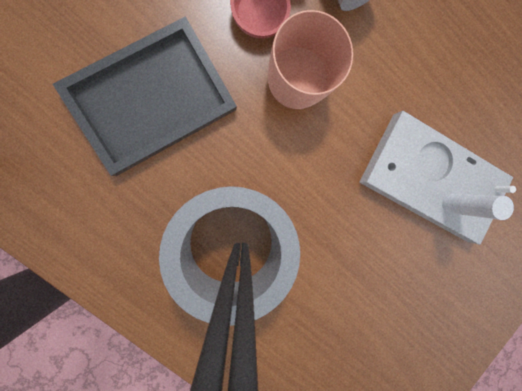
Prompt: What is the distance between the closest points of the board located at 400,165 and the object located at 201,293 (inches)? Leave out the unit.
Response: 3.4

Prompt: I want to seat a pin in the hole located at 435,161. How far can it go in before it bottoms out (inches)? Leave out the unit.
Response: 0.2

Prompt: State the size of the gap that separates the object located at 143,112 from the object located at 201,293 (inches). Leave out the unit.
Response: 2.0

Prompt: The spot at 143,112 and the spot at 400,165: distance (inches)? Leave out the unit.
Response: 9.4

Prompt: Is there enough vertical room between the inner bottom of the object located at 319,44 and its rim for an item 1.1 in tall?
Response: yes

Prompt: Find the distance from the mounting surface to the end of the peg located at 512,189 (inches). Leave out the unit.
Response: 0.6

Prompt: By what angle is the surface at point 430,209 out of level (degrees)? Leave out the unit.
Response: 0

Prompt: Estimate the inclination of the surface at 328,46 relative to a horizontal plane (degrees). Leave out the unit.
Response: 86

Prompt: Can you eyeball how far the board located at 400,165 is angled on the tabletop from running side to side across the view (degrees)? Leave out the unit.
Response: 27

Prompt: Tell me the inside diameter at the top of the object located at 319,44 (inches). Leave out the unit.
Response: 2.4

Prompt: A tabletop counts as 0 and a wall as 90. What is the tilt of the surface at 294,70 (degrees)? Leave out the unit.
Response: 0

